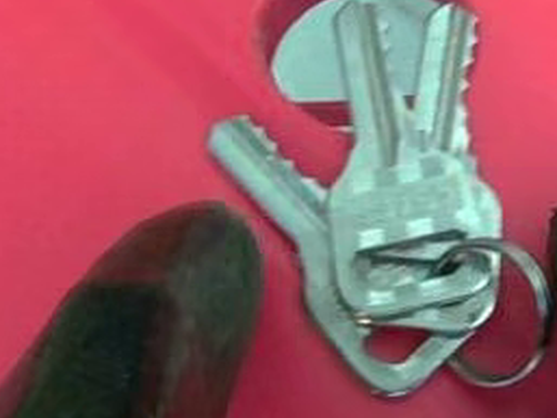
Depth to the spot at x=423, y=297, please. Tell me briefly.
Estimated at 10.0 cm.
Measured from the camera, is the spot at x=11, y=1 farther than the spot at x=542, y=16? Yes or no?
yes
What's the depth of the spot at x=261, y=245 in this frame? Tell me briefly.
That's 11.2 cm.
